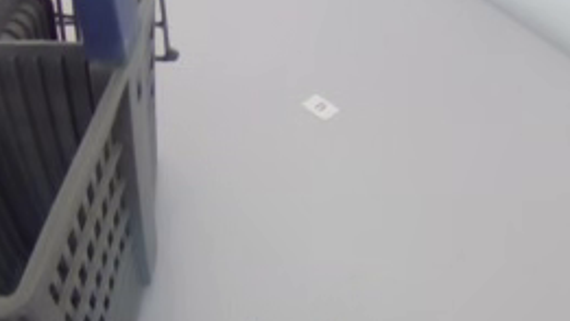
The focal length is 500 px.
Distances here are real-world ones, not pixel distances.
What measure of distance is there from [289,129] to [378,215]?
0.231 ft

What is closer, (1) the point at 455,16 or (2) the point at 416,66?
(2) the point at 416,66

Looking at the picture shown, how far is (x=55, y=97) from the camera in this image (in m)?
0.130

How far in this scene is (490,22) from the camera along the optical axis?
0.413 m

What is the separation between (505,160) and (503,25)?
0.189 metres

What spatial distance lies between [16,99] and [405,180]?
200 mm

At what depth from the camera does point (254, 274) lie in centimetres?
21.4

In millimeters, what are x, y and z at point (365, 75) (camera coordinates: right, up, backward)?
(53, 57, -324)

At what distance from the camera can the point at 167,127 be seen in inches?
10.47

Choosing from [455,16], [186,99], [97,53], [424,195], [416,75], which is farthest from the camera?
[455,16]

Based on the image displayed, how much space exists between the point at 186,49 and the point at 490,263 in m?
0.225

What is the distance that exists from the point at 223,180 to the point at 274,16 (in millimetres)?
161

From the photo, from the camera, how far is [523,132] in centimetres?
31.4

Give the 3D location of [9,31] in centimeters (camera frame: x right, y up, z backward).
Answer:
(-10.0, 5.0, -15.9)

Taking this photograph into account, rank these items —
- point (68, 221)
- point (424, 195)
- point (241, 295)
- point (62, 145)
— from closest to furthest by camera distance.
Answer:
point (68, 221) < point (62, 145) < point (241, 295) < point (424, 195)

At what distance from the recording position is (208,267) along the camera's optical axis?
0.213 metres

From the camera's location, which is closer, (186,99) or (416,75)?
(186,99)

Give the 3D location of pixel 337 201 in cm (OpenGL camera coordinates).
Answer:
(2.6, -2.1, -24.9)

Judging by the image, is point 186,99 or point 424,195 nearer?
point 424,195

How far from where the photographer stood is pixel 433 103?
1.039 ft

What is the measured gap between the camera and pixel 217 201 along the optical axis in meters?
0.238

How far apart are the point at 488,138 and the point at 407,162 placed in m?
0.069

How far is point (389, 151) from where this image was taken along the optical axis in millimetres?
279
